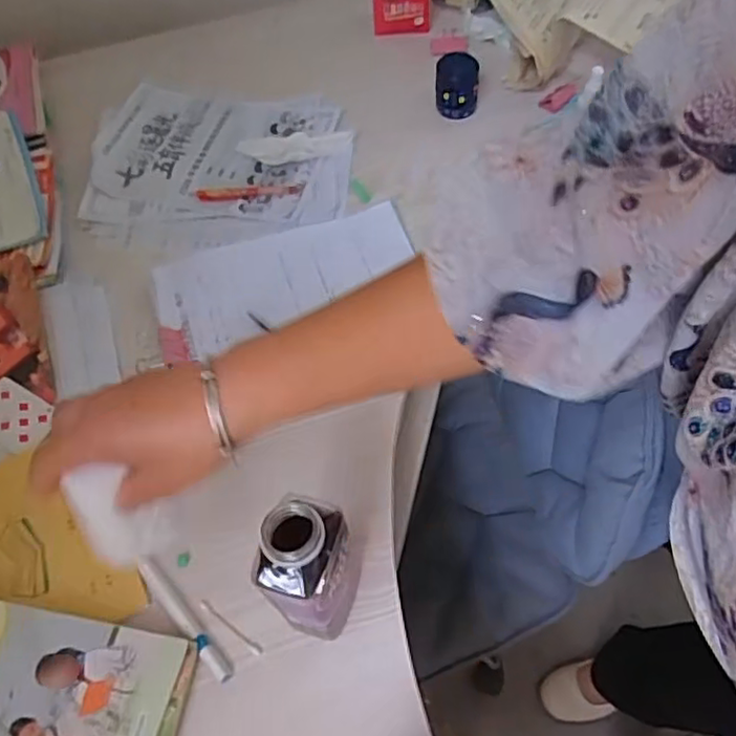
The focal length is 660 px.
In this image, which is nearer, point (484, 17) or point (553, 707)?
point (484, 17)

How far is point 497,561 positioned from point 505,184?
0.58 metres

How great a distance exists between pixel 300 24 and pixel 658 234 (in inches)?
34.43

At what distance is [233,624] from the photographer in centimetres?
57.3

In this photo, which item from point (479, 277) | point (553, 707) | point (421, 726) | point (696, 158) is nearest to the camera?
point (696, 158)

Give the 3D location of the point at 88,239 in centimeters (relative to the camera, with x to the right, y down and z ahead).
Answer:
(-32.8, -15.2, 80.7)

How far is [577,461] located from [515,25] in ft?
1.83

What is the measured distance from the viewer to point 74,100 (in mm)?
983

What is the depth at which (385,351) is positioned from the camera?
0.37 meters

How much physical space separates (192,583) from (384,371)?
330 millimetres

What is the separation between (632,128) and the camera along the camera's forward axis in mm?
320

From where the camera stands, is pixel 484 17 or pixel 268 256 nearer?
pixel 268 256

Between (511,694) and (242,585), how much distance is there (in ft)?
2.61

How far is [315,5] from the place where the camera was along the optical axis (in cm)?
101.1

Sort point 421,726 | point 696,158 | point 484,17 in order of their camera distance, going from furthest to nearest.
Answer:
point 484,17 → point 421,726 → point 696,158

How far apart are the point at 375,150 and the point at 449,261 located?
1.770ft

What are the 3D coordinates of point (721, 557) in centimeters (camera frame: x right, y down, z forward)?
(21.3, 11.4, 37.9)

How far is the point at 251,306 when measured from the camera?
0.74 m

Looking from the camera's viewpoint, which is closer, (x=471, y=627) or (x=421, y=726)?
(x=421, y=726)

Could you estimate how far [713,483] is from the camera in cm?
32.4

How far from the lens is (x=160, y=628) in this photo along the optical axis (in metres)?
0.57

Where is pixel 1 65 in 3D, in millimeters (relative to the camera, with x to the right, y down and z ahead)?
(-510, -424, 967)

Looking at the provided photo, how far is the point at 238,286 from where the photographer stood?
2.442 feet
